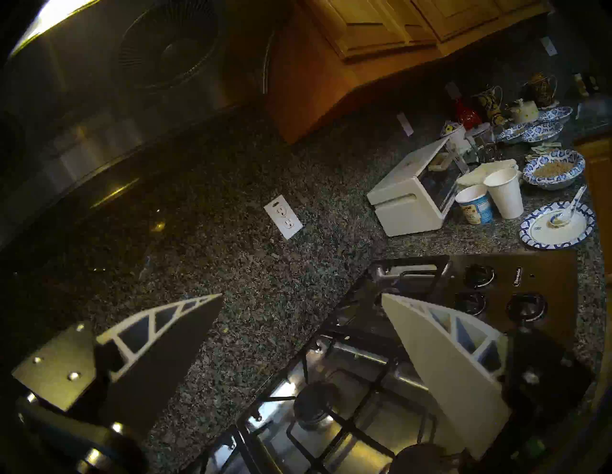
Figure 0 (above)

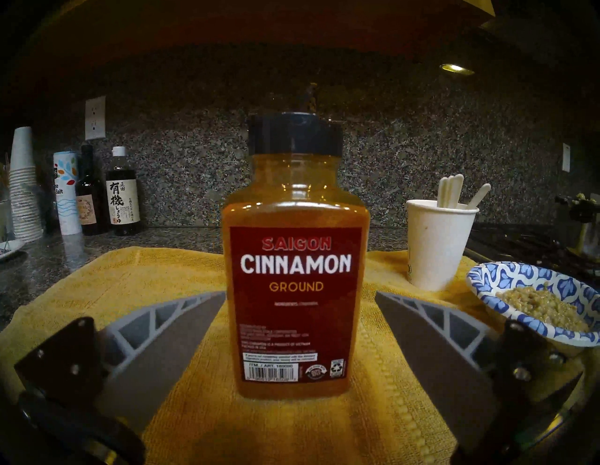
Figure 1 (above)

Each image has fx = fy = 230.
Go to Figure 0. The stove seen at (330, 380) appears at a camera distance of 439 millimeters.
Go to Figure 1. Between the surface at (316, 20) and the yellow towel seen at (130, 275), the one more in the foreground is the yellow towel seen at (130, 275).
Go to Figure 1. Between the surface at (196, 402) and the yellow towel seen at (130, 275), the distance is 234 millimeters.
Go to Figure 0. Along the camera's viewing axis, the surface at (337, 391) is 406 millimeters out.
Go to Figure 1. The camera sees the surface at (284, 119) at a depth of 103 millimeters.
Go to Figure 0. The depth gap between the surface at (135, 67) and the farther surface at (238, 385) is 227 millimeters.
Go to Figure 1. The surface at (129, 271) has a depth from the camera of 296 millimeters.
